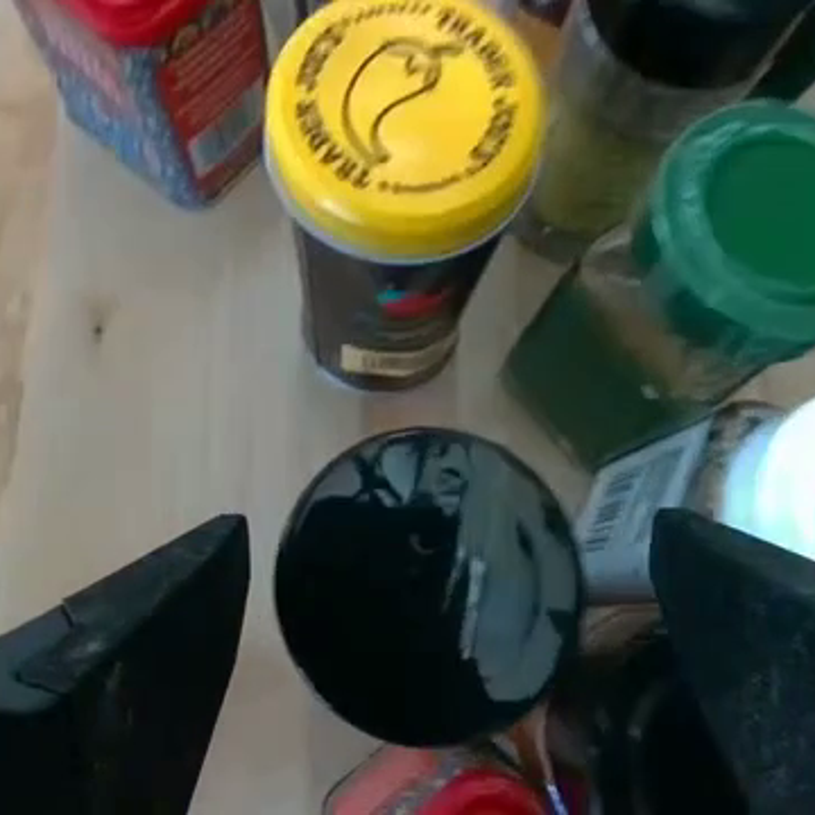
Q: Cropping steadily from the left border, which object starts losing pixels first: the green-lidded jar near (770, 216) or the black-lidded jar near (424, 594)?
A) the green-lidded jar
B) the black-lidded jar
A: B)
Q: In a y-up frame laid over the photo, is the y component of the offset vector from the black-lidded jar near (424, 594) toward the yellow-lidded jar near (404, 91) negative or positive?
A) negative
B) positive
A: B)
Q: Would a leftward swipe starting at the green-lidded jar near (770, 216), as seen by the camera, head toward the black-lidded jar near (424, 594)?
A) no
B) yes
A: B)
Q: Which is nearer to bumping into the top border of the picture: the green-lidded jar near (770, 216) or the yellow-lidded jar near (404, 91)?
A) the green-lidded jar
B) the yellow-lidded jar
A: B)
